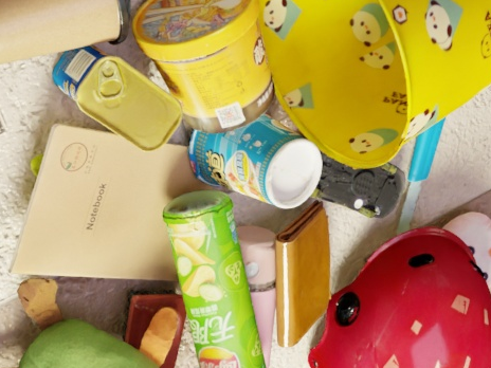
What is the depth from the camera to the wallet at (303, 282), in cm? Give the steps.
Edge pixels: (303, 211), (303, 337)
True size across the line of sight ≈ 13.7 cm
Apparent size = 337 - 211 = 126 px
Focal length ≈ 970 px
Depth = focal length × true size / apparent size = 970 × 13.7 / 126 = 105.5 cm
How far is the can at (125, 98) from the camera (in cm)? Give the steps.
Edge pixels: (59, 55), (171, 135)
True size across the line of sight ≈ 12.6 cm
Apparent size = √((171 - 59)² + (135 - 55)²) = 138 px
Depth = focal length × true size / apparent size = 970 × 12.6 / 138 = 88.6 cm
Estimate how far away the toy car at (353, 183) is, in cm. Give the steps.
Edge pixels: (319, 179), (401, 194)
True size across the line of sight ≈ 9.2 cm
Apparent size = √((401 - 319)² + (194 - 179)²) = 83 px
Depth = focal length × true size / apparent size = 970 × 9.2 / 83 = 107.5 cm
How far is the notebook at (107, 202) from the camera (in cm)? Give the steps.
Edge pixels: (41, 158), (203, 186)
True size across the line of sight ≈ 16.1 cm
Apparent size = √((203 - 41)² + (186 - 158)²) = 164 px
Depth = focal length × true size / apparent size = 970 × 16.1 / 164 = 95.2 cm
